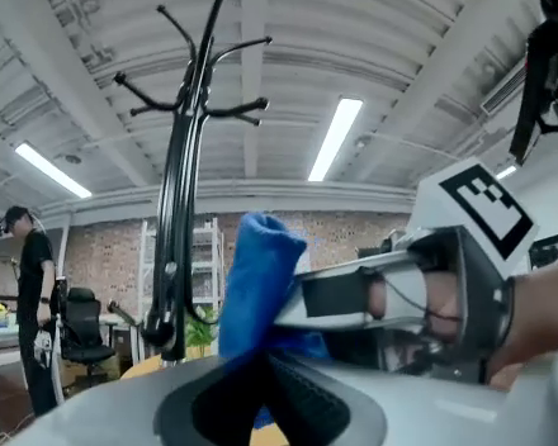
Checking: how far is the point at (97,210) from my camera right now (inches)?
106.1
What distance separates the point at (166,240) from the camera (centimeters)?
20.4
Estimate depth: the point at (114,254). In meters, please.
2.526
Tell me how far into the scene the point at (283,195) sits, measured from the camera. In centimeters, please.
320.6
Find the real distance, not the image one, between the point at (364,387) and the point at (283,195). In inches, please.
125.5
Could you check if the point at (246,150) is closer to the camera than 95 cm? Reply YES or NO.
NO
